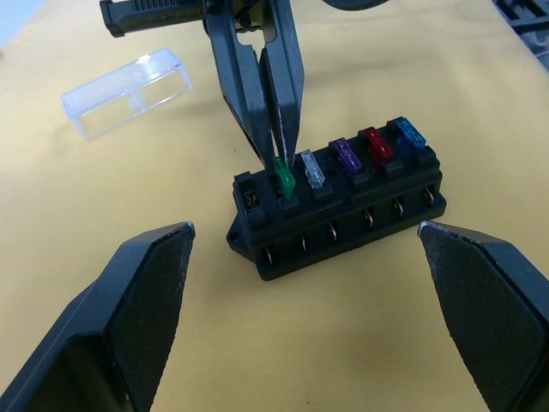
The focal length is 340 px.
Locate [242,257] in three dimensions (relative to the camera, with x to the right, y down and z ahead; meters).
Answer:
(-0.016, 0.025, 0.169)

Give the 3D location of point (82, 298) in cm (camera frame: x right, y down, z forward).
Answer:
(-3.6, 1.7, 6.3)

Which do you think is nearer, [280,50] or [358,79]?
[280,50]

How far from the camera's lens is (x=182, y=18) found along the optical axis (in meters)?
0.150

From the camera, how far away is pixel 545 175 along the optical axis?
165mm

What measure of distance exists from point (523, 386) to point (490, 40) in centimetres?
26.0

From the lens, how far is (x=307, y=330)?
0.141 m

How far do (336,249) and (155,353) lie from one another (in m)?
0.101

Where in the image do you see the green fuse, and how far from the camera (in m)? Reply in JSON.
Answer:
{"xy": [285, 182], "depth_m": 0.148}

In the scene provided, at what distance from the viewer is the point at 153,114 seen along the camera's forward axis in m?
0.256

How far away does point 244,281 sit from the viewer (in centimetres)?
16.1

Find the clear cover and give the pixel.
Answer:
[129,93]

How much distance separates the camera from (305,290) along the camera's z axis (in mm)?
154

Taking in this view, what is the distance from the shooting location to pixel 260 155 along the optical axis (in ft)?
0.480

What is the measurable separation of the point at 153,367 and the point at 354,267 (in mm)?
105

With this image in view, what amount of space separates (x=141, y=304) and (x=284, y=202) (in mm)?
87

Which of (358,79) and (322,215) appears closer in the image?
(322,215)

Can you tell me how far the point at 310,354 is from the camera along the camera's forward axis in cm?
13.4
